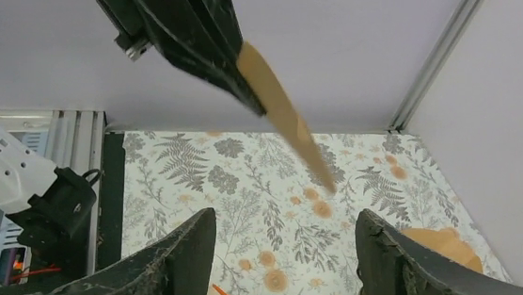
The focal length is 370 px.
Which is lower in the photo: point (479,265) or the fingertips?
In the photo, point (479,265) appears lower than the fingertips.

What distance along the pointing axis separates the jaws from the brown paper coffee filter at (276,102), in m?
About 0.095 metres, forward only.

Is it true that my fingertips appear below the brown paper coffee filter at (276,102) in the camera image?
Yes.

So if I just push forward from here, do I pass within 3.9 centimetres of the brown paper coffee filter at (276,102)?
Yes

